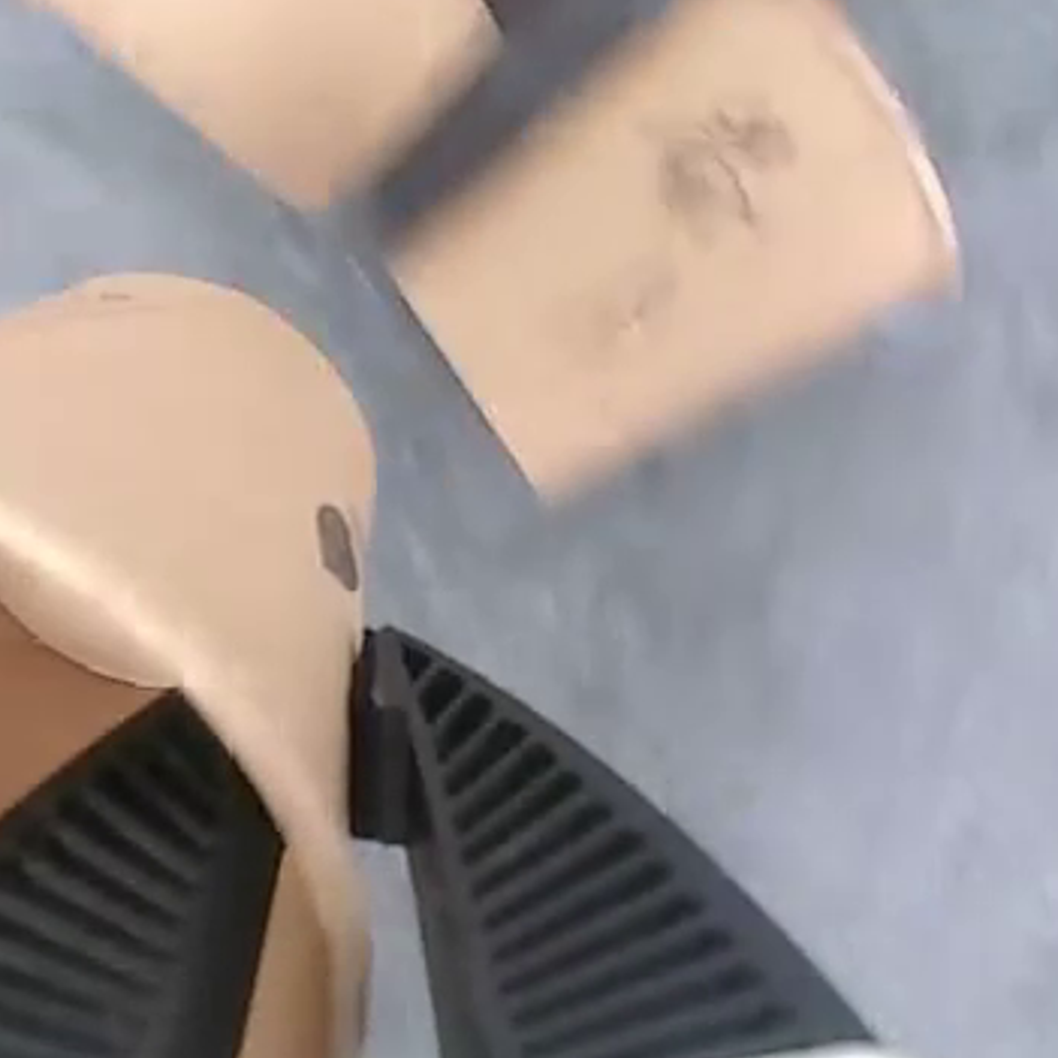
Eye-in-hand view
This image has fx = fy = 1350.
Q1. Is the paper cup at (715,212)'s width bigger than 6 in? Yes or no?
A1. No.

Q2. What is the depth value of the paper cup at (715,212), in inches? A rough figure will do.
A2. 9 in.

